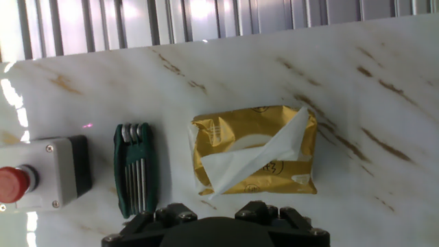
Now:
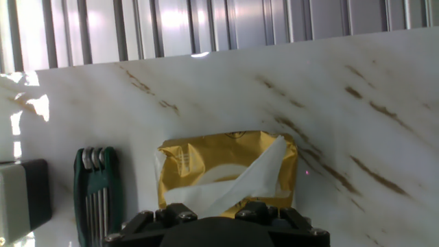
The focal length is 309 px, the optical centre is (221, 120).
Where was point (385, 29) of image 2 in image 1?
[392, 14]
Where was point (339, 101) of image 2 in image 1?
[351, 79]
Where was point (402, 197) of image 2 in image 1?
[407, 163]
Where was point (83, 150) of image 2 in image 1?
[122, 126]
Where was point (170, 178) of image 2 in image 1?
[203, 147]
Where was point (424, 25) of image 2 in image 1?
[429, 11]
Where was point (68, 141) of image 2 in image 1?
[107, 118]
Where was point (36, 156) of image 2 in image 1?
[76, 132]
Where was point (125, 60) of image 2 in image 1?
[157, 44]
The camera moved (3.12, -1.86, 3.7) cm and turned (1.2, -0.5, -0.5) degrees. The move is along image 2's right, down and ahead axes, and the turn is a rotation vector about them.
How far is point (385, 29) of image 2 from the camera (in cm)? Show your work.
Same point in image 1: (392, 14)
Lens distortion: small
With the camera's turn undone = (392, 14) rotated by (-1.2, 0.5, 0.5) degrees = (395, 22)
Shift in x = 395 - 385 = 10 px
Pixels from centre = 395 - 221 = 174 px
Depth = (focal length * move right - pixels from centre * move ahead) / shift = (309 * 3.12 - 174 * 3.7) / 10 = (964.08 - 643.8) / 10 = 320.28 / 10 = 32.0 cm
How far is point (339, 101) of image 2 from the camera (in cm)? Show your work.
Same point in image 1: (351, 79)
Lens distortion: small
With the camera's turn undone = (351, 79) rotated by (-1.2, 0.5, 0.5) degrees = (354, 87)
Shift in x = 354 - 339 = 15 px
Pixels from centre = 354 - 221 = 133 px
Depth = (focal length * move right - pixels from centre * move ahead) / shift = (309 * 3.12 - 133 * 3.7) / 15 = (964.08 - 492.1) / 15 = 471.98 / 15 = 31.5 cm
